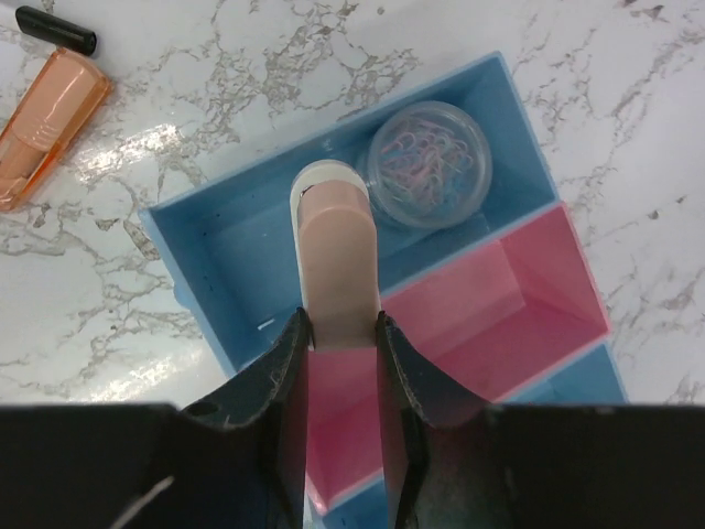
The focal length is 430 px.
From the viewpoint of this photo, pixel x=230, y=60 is 230mm away.
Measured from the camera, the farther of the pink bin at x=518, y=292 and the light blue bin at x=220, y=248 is the pink bin.
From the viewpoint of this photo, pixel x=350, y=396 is 261mm away.
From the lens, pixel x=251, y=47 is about 232mm away.
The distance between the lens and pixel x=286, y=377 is 91mm.
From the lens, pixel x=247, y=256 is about 239mm away.
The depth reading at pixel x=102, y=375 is 234mm.
